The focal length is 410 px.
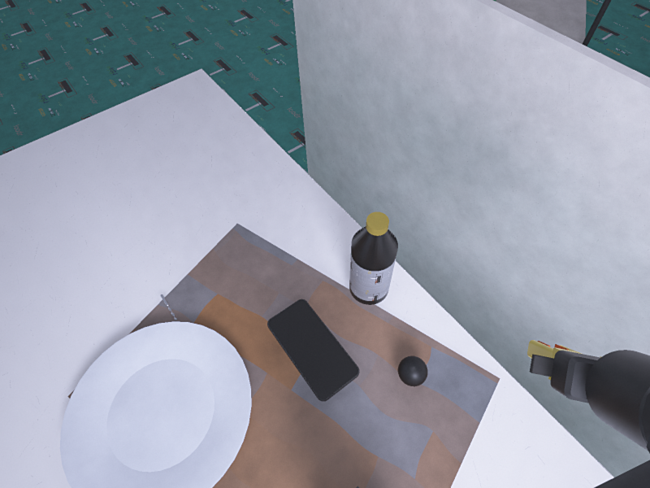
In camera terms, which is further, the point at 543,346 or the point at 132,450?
the point at 132,450

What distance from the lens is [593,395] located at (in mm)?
330

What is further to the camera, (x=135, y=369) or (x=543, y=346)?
(x=135, y=369)

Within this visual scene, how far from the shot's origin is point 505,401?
0.597 meters

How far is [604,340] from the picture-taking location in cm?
84.0

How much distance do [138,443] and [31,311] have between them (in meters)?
0.313

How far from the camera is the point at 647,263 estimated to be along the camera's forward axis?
67.6 centimetres

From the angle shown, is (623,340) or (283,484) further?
(623,340)

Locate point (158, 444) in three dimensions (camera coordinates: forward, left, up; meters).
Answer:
(0.572, 0.230, -0.278)

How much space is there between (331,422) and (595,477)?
0.353 metres

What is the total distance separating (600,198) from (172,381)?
0.743m

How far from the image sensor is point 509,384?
0.610 m

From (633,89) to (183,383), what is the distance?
758mm

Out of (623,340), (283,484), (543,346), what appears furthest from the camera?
(623,340)

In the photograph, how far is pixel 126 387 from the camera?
0.616 meters

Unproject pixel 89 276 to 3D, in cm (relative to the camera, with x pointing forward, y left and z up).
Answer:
(73.0, 41.6, -5.8)

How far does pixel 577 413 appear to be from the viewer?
1.046 meters

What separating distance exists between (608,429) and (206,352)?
96.0cm

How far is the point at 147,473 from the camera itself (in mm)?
552

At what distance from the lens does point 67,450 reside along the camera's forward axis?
560 millimetres

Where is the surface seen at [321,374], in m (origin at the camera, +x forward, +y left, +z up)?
(0.615, 0.005, -0.194)

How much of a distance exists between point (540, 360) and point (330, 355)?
321 mm

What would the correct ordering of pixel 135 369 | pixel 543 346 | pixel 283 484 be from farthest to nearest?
1. pixel 135 369
2. pixel 283 484
3. pixel 543 346
